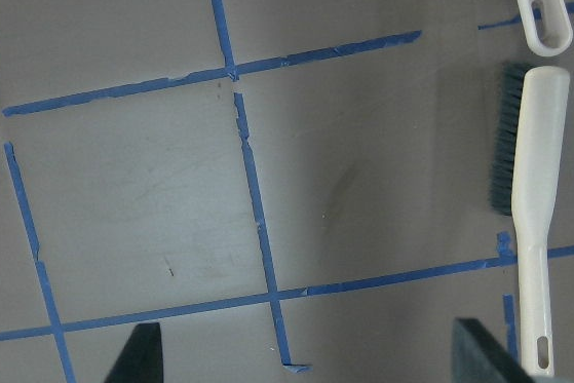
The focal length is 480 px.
From the jaws, how far left or right is the brush handle located at [545, 88]? Measure in centimeters.
right by 22.2

To aim straight at the brush handle located at [545, 88], how far up or down in the tool frame should the gripper travel? Measure in centimeters.
up by 9.2

camera to the brush handle located at [545, 88] distance pls
Measure in centimeters. Digits only.
40.3

